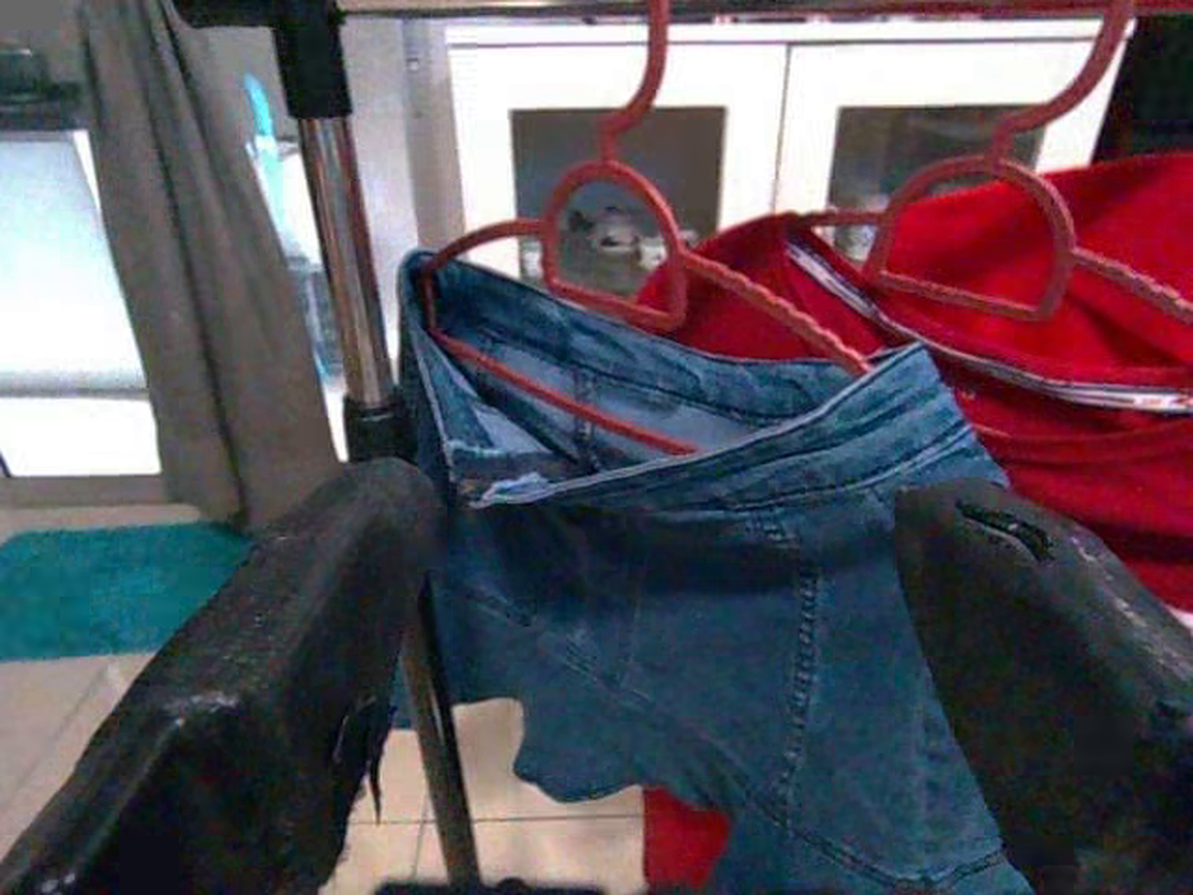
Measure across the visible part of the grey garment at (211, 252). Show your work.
True size ≈ 23.4 cm
Endpoints: (120, 274), (276, 237)
Size in the image = √((276 − 120)² + (274 − 237)²) = 160 px
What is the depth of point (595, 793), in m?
0.478
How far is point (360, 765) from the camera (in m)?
0.075
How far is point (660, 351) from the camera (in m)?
0.383
